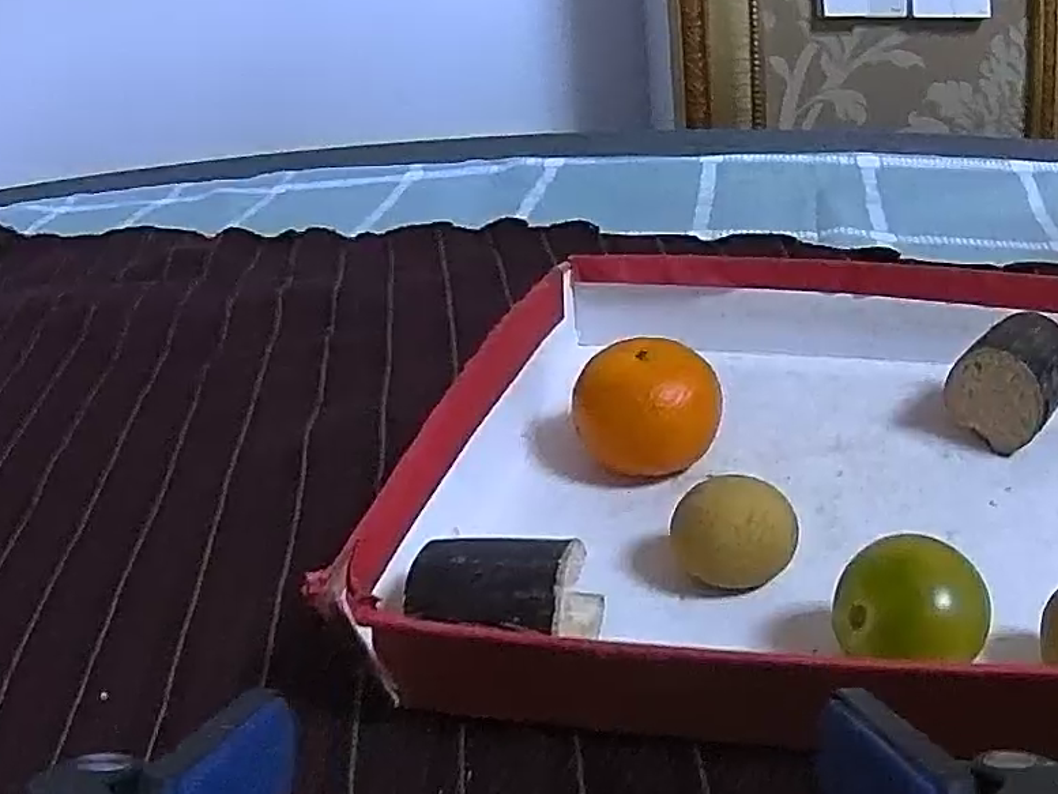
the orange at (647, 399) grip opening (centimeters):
4
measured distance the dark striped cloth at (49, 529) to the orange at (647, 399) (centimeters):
19
